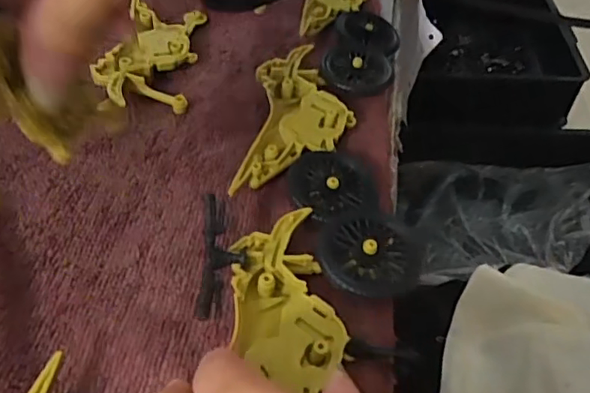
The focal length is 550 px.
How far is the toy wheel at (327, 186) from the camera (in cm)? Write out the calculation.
Edge pixels: (288, 187), (377, 188)
True size ≈ 3.8 cm
Size in the image = sqrt((377 - 288)^2 + (188 - 187)^2) = 89 px
Depth = focal length * true size / size in the image = 550 * 3.8 / 89 = 23.5 cm
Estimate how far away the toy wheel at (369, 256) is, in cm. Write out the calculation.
Edge pixels: (316, 254), (422, 254)
True size ≈ 4.0 cm
Size in the image = 422 - 316 = 106 px
Depth = focal length * true size / size in the image = 550 * 4.0 / 106 = 20.8 cm
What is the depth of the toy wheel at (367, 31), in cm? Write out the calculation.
Edge pixels: (336, 17), (399, 44)
True size ≈ 4.0 cm
Size in the image = sqrt((399 - 336)^2 + (44 - 17)^2) = 69 px
Depth = focal length * true size / size in the image = 550 * 4.0 / 69 = 31.9 cm
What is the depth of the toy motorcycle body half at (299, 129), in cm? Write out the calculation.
Edge pixels: (228, 188), (356, 122)
True size ≈ 6.9 cm
Size in the image = sqrt((356 - 228)^2 + (188 - 122)^2) = 144 px
Depth = focal length * true size / size in the image = 550 * 6.9 / 144 = 26.4 cm
